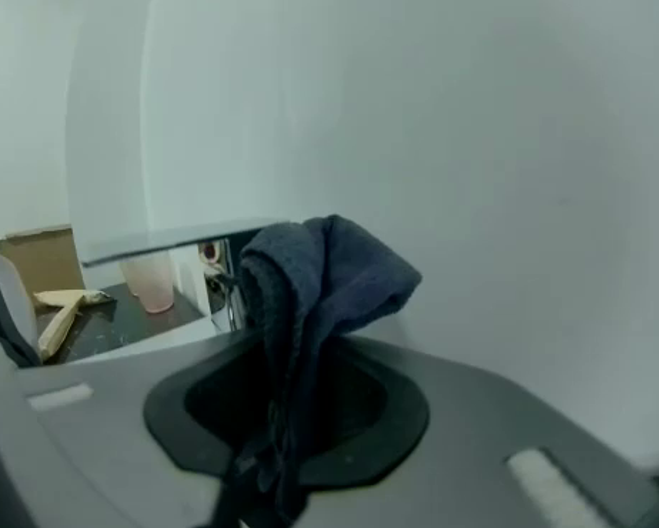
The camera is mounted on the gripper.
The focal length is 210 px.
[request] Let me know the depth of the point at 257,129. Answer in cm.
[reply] 16.0 cm
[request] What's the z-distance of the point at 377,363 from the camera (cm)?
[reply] 7.5 cm
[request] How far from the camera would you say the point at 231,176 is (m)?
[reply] 0.197 m
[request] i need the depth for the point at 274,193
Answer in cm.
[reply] 17.2 cm
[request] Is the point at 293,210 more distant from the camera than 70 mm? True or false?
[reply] True
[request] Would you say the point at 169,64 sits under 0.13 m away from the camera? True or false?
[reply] False
